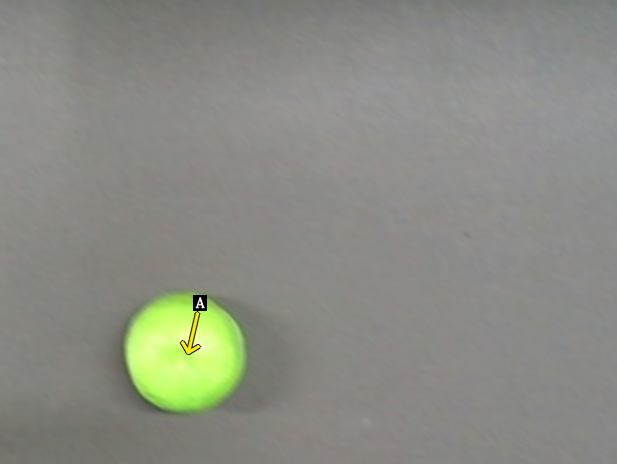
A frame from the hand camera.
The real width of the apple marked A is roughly 7.6 cm.
